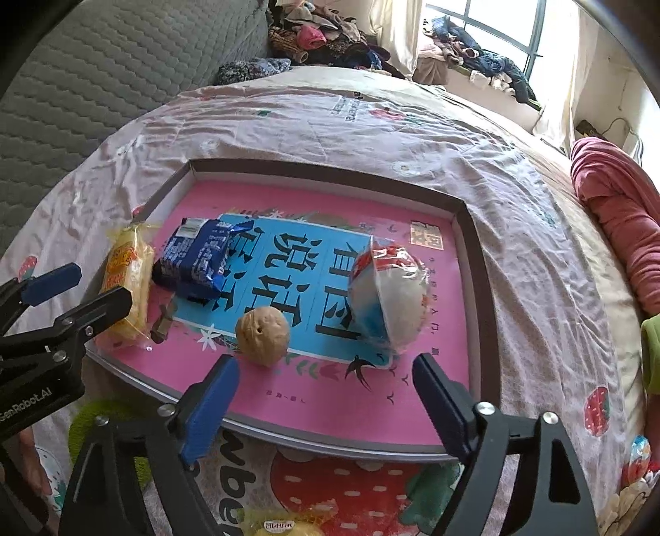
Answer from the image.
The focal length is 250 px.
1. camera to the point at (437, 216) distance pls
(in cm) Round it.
24 cm
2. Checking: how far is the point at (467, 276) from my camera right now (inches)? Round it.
8 in
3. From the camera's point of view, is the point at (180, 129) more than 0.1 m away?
Yes
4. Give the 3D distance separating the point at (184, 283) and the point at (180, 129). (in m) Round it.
0.38 m
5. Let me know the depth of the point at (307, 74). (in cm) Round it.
79 cm
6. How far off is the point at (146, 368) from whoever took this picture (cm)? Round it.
14 cm
